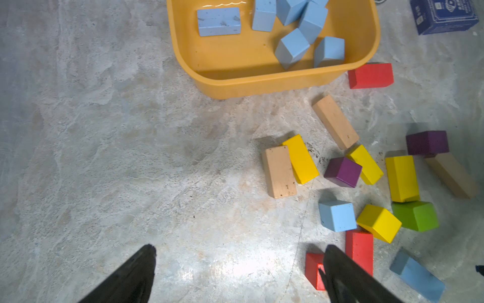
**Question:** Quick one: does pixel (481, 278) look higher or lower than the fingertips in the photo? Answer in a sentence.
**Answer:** In the photo, pixel (481, 278) appears lower than the fingertips.

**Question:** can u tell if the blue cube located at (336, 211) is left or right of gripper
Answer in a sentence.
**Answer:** Relative to the gripper, the blue cube located at (336, 211) is on the right.

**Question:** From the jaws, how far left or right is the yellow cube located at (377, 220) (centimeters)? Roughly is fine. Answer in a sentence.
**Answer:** Lining my fingers up with the yellow cube located at (377, 220) takes a sideways move of 18 cm to the right.

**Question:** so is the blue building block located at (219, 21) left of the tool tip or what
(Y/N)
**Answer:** Y

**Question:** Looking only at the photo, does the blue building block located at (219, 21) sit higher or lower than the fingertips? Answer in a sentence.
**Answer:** The blue building block located at (219, 21) is higher in the photo.

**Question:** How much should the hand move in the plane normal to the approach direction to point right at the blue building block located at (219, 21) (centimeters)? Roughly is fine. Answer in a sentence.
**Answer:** To center the blue building block located at (219, 21) on the tool axis, the gripper moves 3 cm to the left and 14 cm up.

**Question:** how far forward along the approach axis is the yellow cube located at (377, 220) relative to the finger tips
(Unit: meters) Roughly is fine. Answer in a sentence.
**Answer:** Projected onto the approach axis, the distance from the fingertips to the yellow cube located at (377, 220) comes to 0.10 m.

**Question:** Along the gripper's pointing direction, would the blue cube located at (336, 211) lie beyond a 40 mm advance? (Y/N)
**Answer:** Y

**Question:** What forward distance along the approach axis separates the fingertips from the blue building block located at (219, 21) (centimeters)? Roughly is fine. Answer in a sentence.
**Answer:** The forward offset of the blue building block located at (219, 21) from the gripper's fingertips along the tool axis is 23 cm.

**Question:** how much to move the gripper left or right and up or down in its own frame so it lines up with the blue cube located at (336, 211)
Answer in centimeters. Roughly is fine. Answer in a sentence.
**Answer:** To line the gripper up with the blue cube located at (336, 211) in its own frame, it should move 12 cm to the right and 7 cm down.

